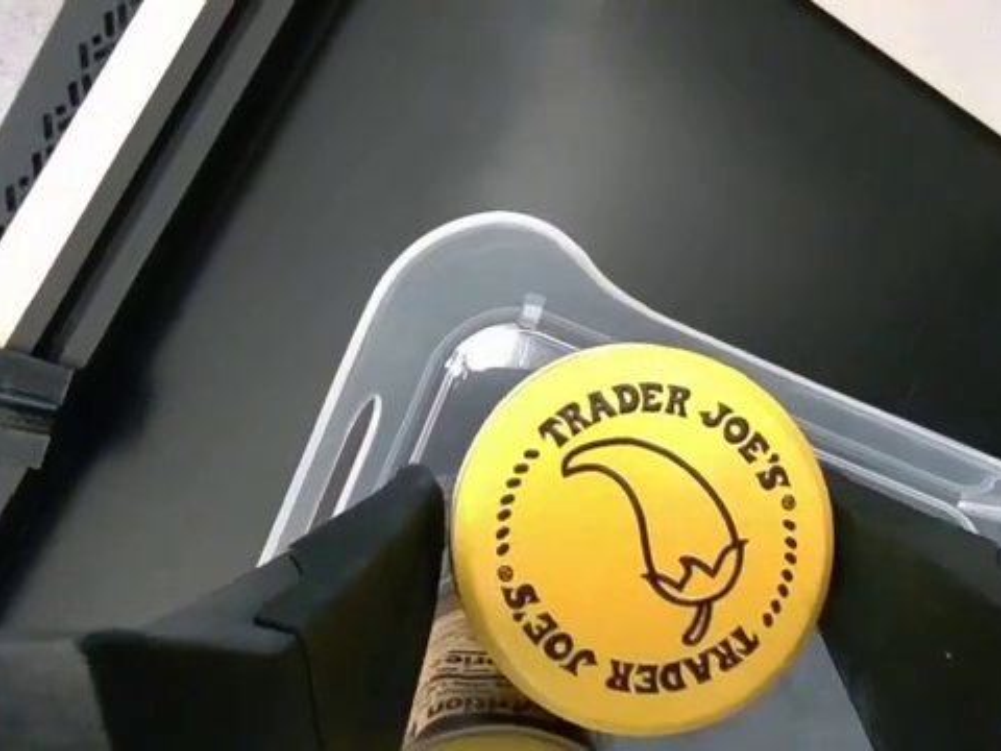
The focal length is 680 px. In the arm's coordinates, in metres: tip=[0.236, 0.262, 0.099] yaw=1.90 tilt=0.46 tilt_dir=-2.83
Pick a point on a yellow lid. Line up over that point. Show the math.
Yellow lid: at (639, 535)
Spot straight below the gripper: (615, 499)
Gap right in the picture ≈ 0.000 m
Gap up in the picture ≈ -0.002 m
Picture right, in the arm's axes = (cos(yaw), sin(yaw)) = (cos(1.90), sin(1.90)) = (-0.323, 0.946)
Picture up, in the arm's axes = (-sin(yaw), cos(yaw)) = (-0.946, -0.323)
Move = gap right × picture right + gap up × picture up = 0.000 × (-0.323, 0.946) + (-0.002) × (-0.946, -0.323) = (0.002, 0.001) m
Target = tip + move = (0.236, 0.262) + (0.002, 0.001) = (0.238, 0.263) m
Distance to move = √(0.002² + 0.001²) = 0.002 m
Lined up before the move (within 0.02 m)? 0.002 < 0.02, so yes
